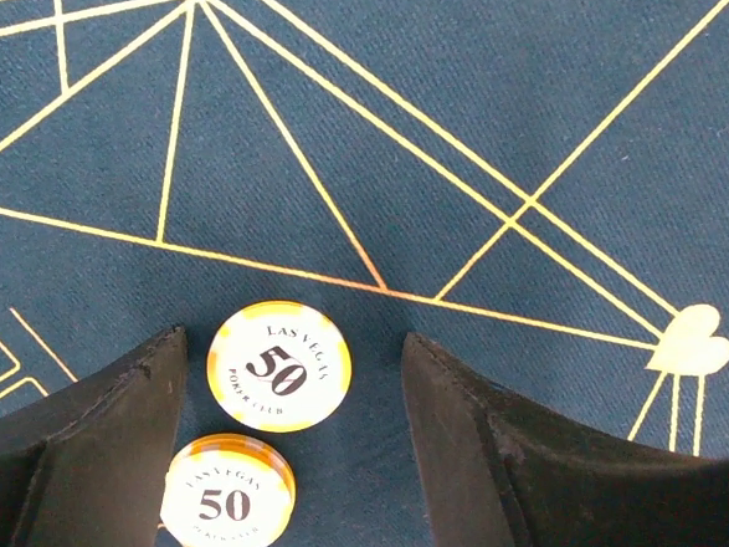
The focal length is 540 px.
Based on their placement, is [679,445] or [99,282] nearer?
[99,282]

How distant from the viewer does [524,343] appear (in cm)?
15.5

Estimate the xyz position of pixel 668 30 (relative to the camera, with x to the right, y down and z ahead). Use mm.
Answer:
(69, -56, 131)

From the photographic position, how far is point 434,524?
11.6 centimetres

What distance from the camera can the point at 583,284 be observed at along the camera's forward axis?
5.94 inches

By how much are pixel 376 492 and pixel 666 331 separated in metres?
0.10

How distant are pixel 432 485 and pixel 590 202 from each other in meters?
0.08

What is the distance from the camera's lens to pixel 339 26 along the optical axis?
0.12 metres

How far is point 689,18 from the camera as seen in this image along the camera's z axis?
0.429 ft

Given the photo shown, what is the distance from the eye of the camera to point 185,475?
152 millimetres

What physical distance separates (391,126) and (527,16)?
0.04 metres

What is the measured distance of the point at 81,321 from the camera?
139 millimetres

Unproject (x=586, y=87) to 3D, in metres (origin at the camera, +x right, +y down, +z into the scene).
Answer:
(0.052, -0.044, 0.133)

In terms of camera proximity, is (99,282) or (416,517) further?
(416,517)

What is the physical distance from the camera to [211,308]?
0.465 feet

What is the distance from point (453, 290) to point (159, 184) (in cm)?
8.1

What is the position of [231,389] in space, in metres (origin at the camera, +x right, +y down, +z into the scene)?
(-0.036, 0.032, 0.144)

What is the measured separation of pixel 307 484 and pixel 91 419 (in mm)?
97

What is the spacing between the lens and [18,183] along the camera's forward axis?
12.5 cm

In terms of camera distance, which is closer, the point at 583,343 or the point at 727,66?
the point at 727,66
